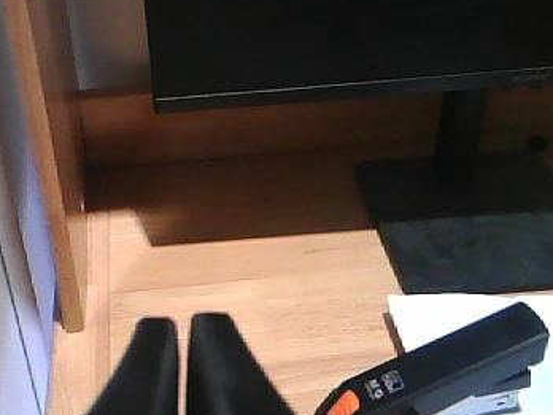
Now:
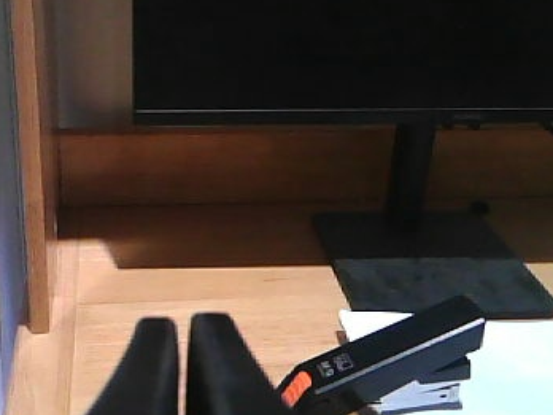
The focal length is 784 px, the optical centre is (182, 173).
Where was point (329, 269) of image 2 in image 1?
[375, 234]
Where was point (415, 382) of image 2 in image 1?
[471, 396]
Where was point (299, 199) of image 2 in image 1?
[341, 146]
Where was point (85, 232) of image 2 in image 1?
[114, 203]
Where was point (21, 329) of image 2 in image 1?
[56, 328]
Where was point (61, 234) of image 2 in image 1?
[89, 206]
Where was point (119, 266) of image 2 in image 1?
[153, 243]
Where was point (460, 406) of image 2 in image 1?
[518, 409]
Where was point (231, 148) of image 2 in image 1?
hidden
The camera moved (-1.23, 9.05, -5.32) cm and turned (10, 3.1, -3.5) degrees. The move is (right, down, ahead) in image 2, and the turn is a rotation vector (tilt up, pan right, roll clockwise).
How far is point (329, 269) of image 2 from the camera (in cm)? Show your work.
Same point in image 1: (375, 234)
Lens distortion: small
With the camera's turn undone = (375, 234) rotated by (-10, -3.1, 3.5) degrees = (327, 384)
Disparity in y = 384 - 269 = 115 px
Pixels from centre = 384 - 173 = 211 px
Depth = (focal length * move down - pixels from centre * move ahead) / disparity = (784 * 9.05 - 211 * (-5.32)) / 115 = (7095.2 - (-1122.52)) / 115 = 8217.72 / 115 = 71.5 cm
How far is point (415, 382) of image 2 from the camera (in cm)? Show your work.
Same point in image 1: (471, 396)
Lens distortion: small
With the camera's turn undone = (471, 396) rotated by (-10, -3.1, 3.5) degrees = (423, 565)
Disparity in y = 565 - 382 = 183 px
Pixels from centre = 565 - 173 = 392 px
Depth = (focal length * move down - pixels from centre * move ahead) / disparity = (784 * 9.05 - 392 * (-5.32)) / 183 = (7095.2 - (-2085.44)) / 183 = 9180.64 / 183 = 50.2 cm
